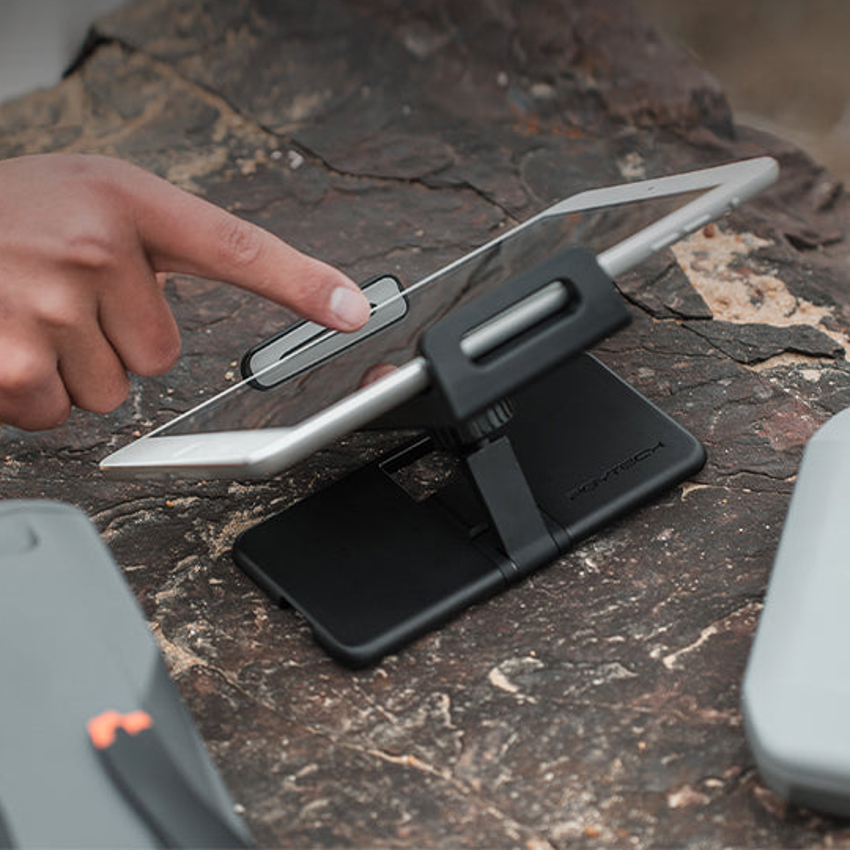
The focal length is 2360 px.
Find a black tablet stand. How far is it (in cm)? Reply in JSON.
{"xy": [496, 488], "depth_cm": 78.1}
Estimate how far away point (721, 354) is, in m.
0.914
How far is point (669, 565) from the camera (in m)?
0.801
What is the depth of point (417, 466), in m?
0.845
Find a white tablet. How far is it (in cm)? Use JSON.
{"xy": [388, 356], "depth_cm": 77.3}
